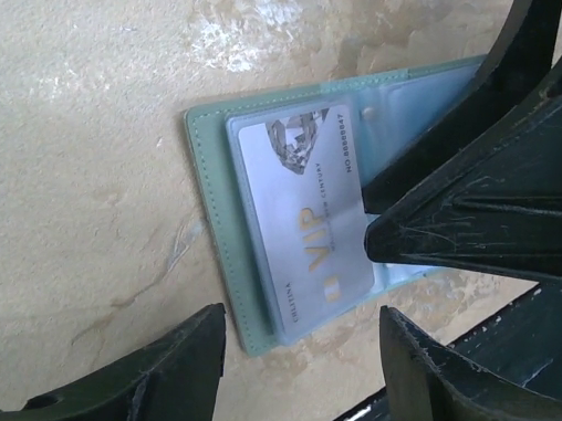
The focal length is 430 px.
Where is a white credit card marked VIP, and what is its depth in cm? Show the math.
Location: (299, 157)
Edges: (291, 115), (331, 314)
Apparent span = sqrt((331 - 291)^2 + (314 - 115)^2) = 203 px
Actual span: about 8.7 cm
Depth = focal length * actual span / apparent span = 430 * 8.7 / 203 = 18.4 cm
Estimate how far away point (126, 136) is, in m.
0.14
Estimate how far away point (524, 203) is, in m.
0.14
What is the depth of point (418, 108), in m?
0.20
